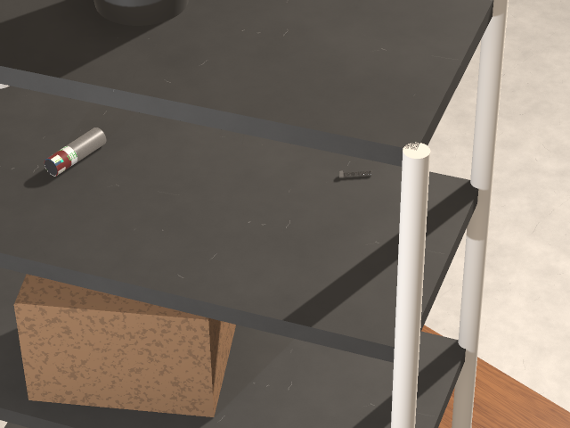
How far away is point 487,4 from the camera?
3.420 feet

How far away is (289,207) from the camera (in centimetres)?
113.1

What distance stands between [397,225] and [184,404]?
212mm

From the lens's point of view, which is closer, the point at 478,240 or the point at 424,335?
the point at 478,240

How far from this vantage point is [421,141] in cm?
92.7

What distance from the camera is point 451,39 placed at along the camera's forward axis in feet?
3.314

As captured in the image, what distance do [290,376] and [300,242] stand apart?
159mm

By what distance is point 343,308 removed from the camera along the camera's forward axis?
104.7 cm

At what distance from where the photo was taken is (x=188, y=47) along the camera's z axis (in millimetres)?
1006

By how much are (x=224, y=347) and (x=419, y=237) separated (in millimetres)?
304

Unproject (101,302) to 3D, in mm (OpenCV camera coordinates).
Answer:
(-130, 63, 1143)

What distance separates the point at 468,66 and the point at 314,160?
8.680ft

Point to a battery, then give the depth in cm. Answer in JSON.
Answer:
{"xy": [75, 152], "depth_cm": 116.4}

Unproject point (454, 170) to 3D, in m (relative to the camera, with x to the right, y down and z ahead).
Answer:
(0.363, -0.092, 3.453)

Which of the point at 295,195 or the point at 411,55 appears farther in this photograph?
the point at 295,195

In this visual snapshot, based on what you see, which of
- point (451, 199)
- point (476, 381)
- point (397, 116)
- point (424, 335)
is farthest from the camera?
point (476, 381)

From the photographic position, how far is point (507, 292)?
10.314 feet

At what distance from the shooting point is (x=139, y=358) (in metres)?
1.159
